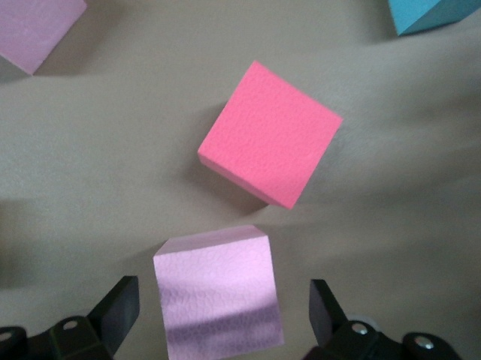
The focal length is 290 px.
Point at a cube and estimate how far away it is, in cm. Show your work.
Location: (266, 142)
Edge pixels: (224, 109), (316, 166)
Size in the image = sqrt((316 - 224)^2 + (166 - 109)^2) = 108 px
Physical size: about 5.9 cm
Distance = focal length * physical size / size in the image = 290 * 5.9 / 108 = 15.8 cm
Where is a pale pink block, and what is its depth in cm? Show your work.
Location: (214, 275)
Edge pixels: (161, 303), (274, 285)
Size in the image = sqrt((274 - 161)^2 + (303 - 285)^2) = 114 px
Physical size: about 5.9 cm
Distance = focal length * physical size / size in the image = 290 * 5.9 / 114 = 15.0 cm
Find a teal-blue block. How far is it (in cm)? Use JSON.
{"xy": [413, 15], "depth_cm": 21.5}
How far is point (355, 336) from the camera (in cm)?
10.1
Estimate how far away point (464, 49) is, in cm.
24.1
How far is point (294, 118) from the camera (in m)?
0.160
